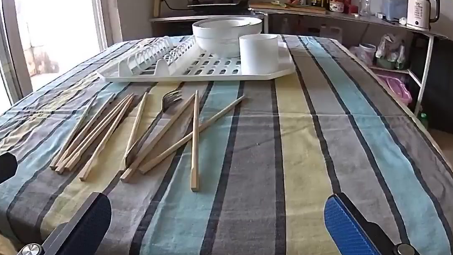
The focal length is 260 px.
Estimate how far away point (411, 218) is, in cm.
15.9
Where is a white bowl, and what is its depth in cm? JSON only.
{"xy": [216, 35], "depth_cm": 49.3}
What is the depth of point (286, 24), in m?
1.58
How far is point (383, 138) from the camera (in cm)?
26.5
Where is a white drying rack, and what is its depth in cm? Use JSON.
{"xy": [176, 64], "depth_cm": 48.8}
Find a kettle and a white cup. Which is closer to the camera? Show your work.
Kettle: pixel (418, 19), depth ≈ 98.3 cm
White cup: pixel (260, 58), depth ≈ 41.3 cm
Compare the depths: 41.3 < 98.3
Answer: white cup
